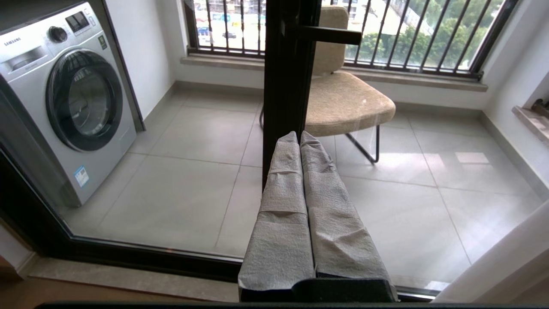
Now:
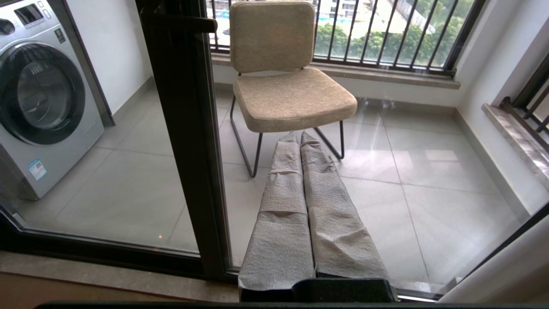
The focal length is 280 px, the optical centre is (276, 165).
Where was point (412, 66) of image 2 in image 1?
[439, 69]
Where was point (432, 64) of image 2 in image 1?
[458, 67]
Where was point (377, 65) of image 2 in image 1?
[404, 68]
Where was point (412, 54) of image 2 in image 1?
[439, 58]
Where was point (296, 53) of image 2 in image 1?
[329, 58]
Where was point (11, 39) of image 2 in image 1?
[63, 47]
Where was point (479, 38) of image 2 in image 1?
[509, 42]
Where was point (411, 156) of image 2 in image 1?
[443, 159]
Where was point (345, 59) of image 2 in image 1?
[372, 63]
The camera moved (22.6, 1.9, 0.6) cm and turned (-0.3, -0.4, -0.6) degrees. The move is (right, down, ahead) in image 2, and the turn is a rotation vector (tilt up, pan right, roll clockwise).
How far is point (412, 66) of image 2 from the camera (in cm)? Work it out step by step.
In image 1: (439, 69)
Lens distortion: small
Without the rotation = (439, 69) rotated by (0.3, 0.4, 0.6) degrees = (443, 69)
Shift in x = 443 − 412 = 31 px
Pixels from centre = 443 − 276 = 167 px
Depth = (focal length × move right − pixels from centre × move ahead) ÷ shift = (280 × 22.6 − 167 × 0.6) ÷ 31 = (6328 − 100.2) ÷ 31 = 6227.8 ÷ 31 = 200.9 cm
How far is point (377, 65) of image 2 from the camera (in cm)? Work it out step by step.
In image 1: (404, 68)
Lens distortion: small
Without the rotation = (404, 68) rotated by (0.3, 0.4, 0.6) degrees = (408, 67)
Shift in x = 408 − 377 = 31 px
Pixels from centre = 408 − 276 = 132 px
Depth = (focal length × move right − pixels from centre × move ahead) ÷ shift = (280 × 22.6 − 132 × 0.6) ÷ 31 = (6328 − 79.2) ÷ 31 = 6248.8 ÷ 31 = 201.6 cm
